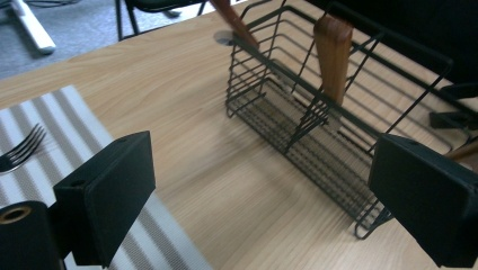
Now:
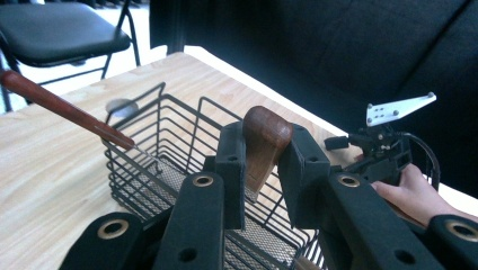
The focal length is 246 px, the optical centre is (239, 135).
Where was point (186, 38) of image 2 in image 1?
out of view
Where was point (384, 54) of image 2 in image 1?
out of view
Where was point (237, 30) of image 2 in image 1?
out of view
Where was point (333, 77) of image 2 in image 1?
[450, 33]
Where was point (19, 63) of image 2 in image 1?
[135, 8]
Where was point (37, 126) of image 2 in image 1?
[161, 47]
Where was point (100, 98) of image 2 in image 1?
[209, 28]
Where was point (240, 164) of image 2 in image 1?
moved
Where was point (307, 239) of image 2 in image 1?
hidden
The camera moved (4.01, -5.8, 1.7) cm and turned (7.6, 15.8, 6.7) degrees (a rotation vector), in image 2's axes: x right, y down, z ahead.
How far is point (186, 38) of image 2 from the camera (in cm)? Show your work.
Same point in image 1: out of view, so can't triangulate
Estimated depth: about 148.0 cm
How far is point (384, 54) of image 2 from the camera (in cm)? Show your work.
Same point in image 1: out of view, so can't triangulate
Estimated depth: about 104.1 cm
